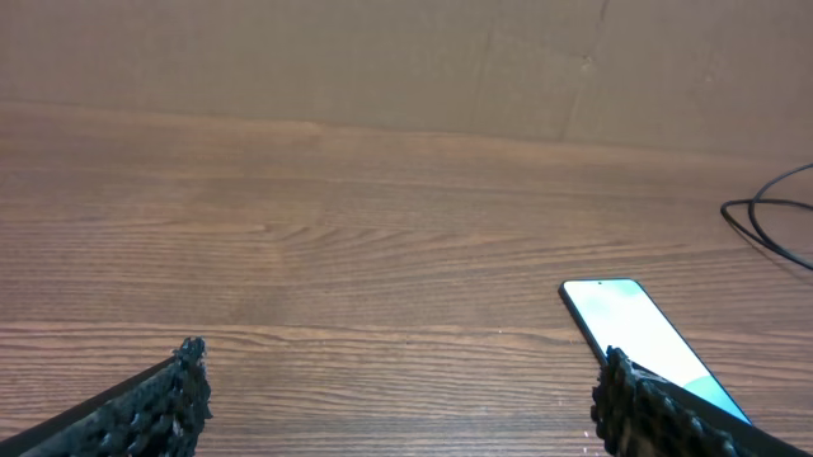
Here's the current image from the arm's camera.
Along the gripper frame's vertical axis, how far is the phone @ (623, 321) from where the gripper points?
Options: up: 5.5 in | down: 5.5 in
down: 5.5 in
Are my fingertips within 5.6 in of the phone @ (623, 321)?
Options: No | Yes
No
